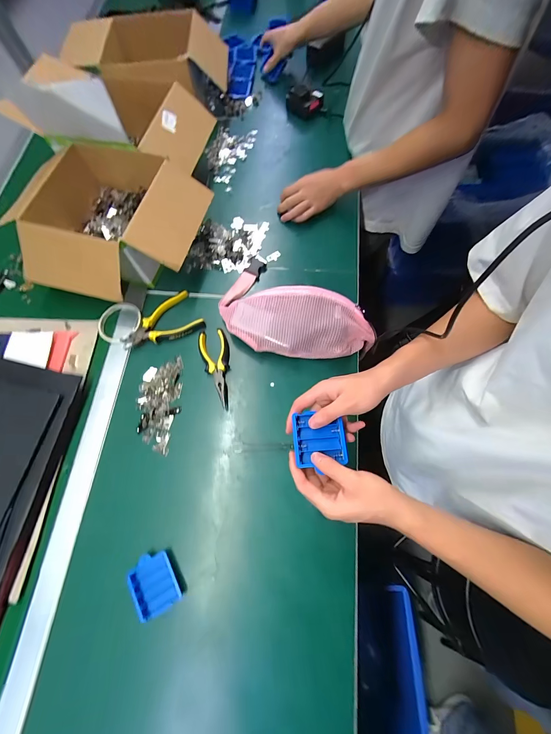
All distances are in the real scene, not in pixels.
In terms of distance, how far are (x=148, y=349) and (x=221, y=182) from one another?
0.45 metres

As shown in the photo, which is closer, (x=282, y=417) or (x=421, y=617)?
(x=282, y=417)

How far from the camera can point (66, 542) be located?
492 mm

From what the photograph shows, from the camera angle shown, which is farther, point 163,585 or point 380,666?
point 380,666

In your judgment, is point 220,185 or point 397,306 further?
point 397,306

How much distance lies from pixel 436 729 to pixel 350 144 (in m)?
1.71

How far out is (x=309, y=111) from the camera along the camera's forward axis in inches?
26.63

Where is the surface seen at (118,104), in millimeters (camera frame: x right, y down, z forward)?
(-377, -633, 701)

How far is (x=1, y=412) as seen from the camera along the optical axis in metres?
0.51

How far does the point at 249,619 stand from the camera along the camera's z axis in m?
0.42

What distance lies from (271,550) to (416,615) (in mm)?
1068

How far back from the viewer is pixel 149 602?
1.396 ft

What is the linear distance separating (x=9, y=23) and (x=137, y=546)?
1.20 meters

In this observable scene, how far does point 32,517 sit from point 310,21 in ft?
3.46

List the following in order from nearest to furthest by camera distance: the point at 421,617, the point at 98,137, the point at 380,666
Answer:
1. the point at 98,137
2. the point at 380,666
3. the point at 421,617

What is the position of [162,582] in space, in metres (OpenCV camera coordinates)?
(-0.170, 0.323, 0.436)

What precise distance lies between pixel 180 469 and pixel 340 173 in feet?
2.08

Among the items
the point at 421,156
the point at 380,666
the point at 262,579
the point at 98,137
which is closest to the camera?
the point at 262,579

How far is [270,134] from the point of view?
0.73 metres

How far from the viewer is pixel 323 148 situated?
2.262 ft

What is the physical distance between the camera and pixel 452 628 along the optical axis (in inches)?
31.27

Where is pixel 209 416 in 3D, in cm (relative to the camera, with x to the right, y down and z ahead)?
(-12.0, 9.1, 53.3)

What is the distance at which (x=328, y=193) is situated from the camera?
59.1 centimetres
